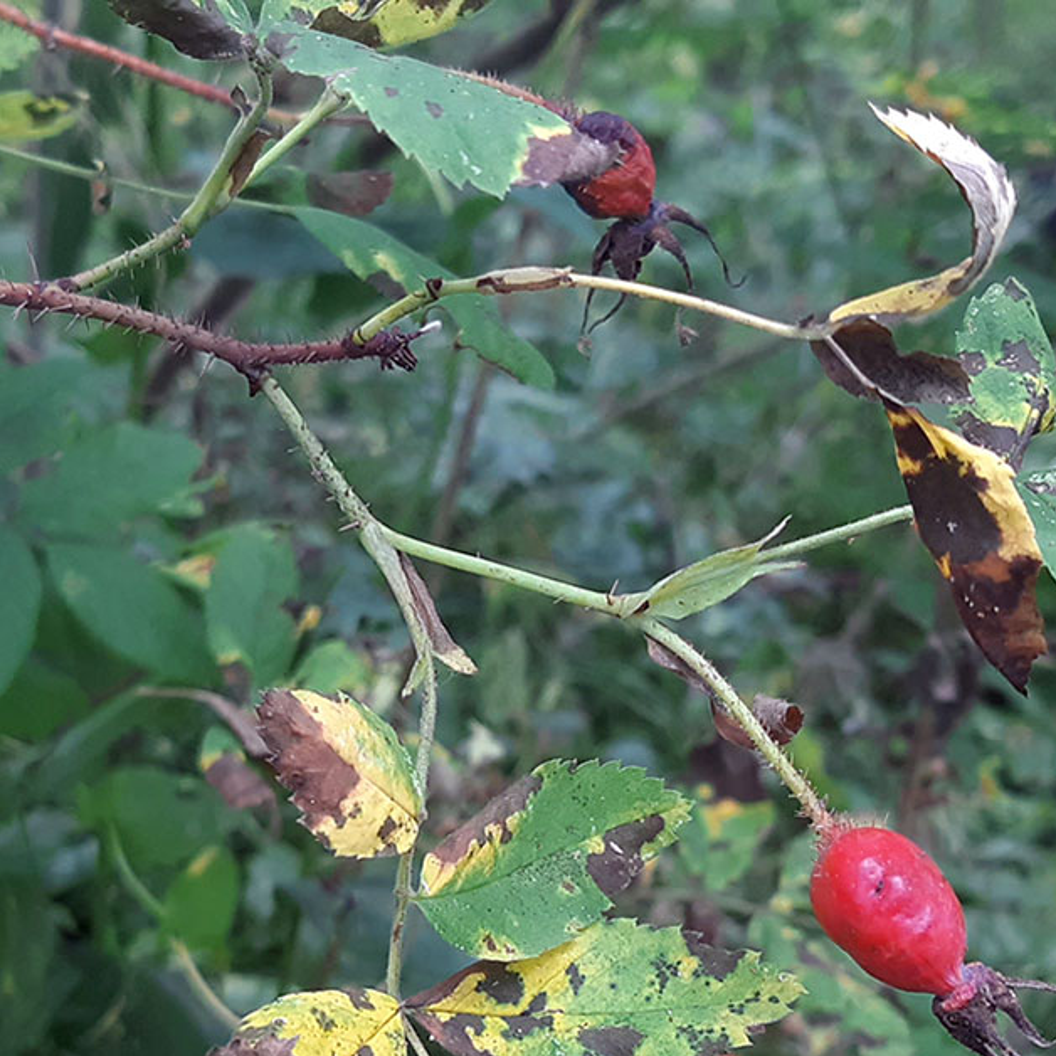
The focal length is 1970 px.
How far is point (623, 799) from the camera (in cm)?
17.8
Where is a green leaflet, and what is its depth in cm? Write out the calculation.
Position in the image: (606, 1009)
Endpoints: (422, 1023), (799, 991)
Apparent size = sqrt((799 - 422)^2 + (1023 - 991)^2) = 378 px
Physical size: about 3.4 cm
Depth = focal length * physical size / apparent size = 1970 * 3.4 / 378 = 17.7 cm
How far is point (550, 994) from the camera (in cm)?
17.7
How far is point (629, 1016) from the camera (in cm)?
17.4
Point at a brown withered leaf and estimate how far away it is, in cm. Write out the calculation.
Position in the image: (976, 540)
Endpoints: (912, 411), (1028, 688)
Apparent size = sqrt((1028 - 912)^2 + (688 - 411)^2) = 300 px
Physical size: about 2.4 cm
Depth = focal length * physical size / apparent size = 1970 * 2.4 / 300 = 15.8 cm
